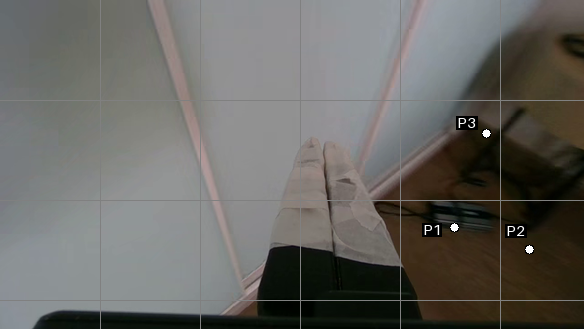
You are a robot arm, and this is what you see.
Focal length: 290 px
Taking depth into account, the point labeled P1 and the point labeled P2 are 0.32m apart.
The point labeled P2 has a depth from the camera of 1.20m.
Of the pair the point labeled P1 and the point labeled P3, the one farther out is the point labeled P3.
